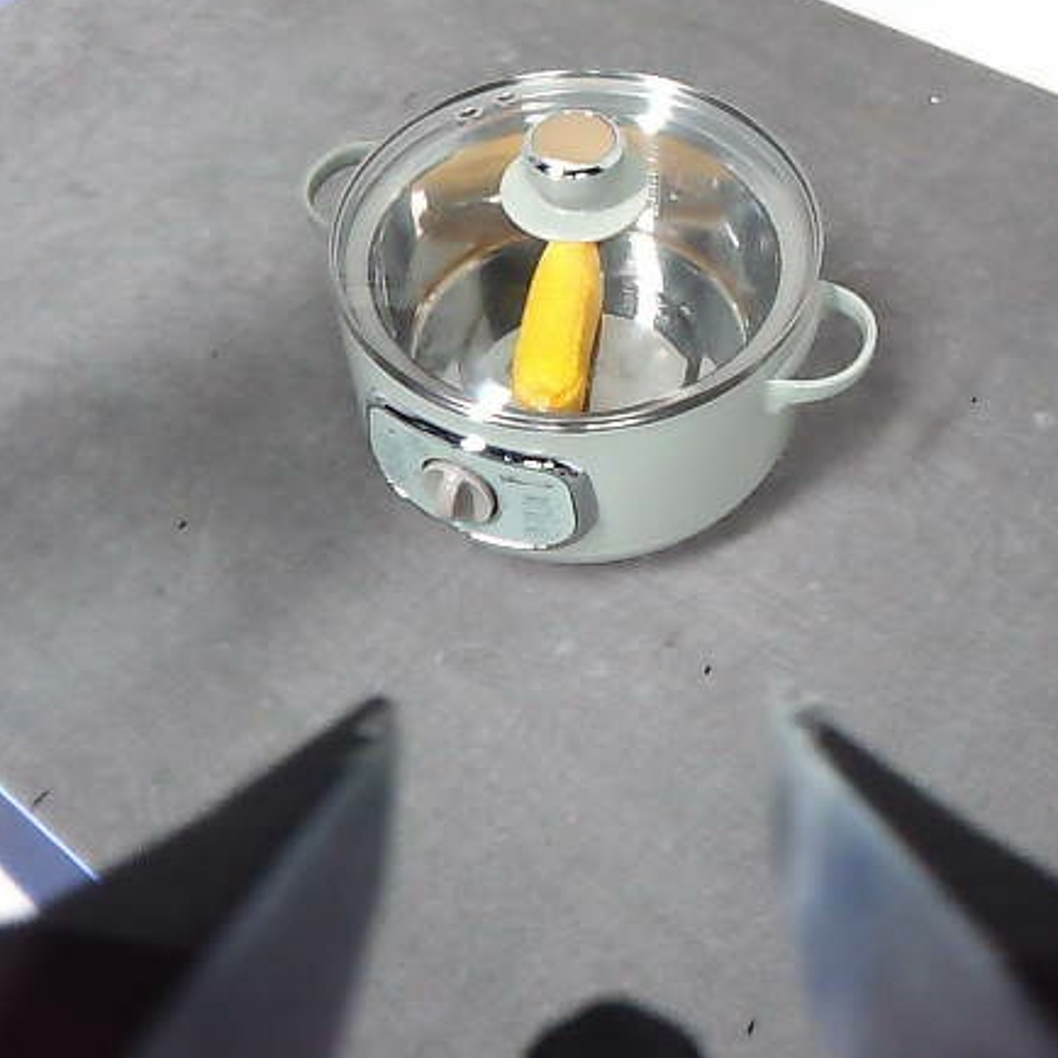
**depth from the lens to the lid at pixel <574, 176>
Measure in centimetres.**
47.1 centimetres

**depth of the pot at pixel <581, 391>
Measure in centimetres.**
56.3 centimetres

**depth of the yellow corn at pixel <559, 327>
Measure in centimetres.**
56.3 centimetres

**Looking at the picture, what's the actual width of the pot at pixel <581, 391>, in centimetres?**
23.6 centimetres

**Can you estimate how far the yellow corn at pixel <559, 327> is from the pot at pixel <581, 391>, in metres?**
0.034 metres

